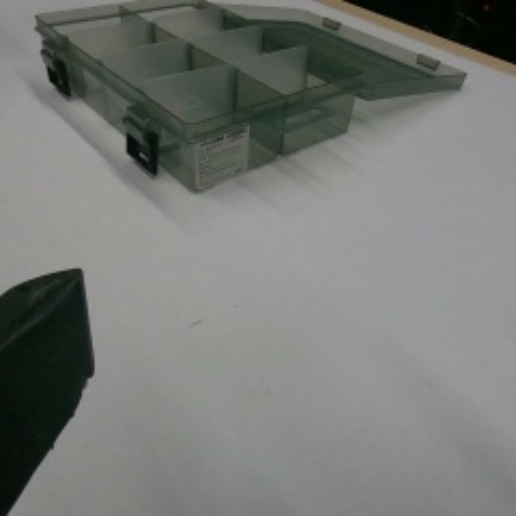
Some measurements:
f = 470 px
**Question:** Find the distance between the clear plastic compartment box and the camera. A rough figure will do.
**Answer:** 11 inches

